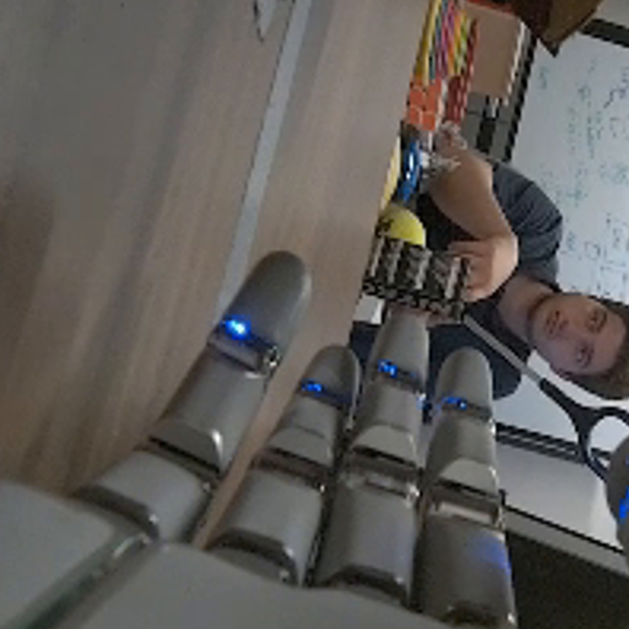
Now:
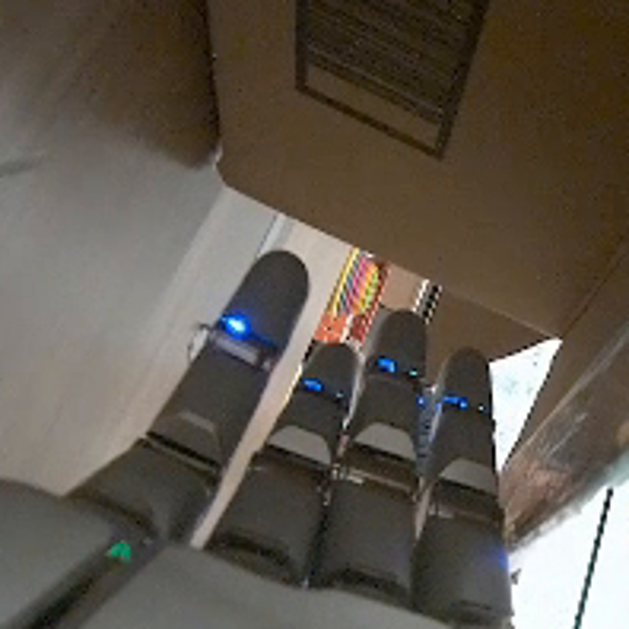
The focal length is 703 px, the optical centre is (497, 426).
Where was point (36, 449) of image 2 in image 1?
[41, 73]
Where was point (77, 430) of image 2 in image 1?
[109, 71]
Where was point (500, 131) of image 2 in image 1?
out of view
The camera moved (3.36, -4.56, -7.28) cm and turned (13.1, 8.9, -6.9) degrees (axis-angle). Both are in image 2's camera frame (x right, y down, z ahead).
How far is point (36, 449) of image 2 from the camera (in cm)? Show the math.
Same point in image 1: (41, 73)
Lens distortion: small, but non-square pixels can throw off triangulation
Depth by eye: about 19.5 cm
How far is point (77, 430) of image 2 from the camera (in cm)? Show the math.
Same point in image 1: (109, 71)
Lens distortion: small, but non-square pixels can throw off triangulation
Depth by eye: about 21.6 cm
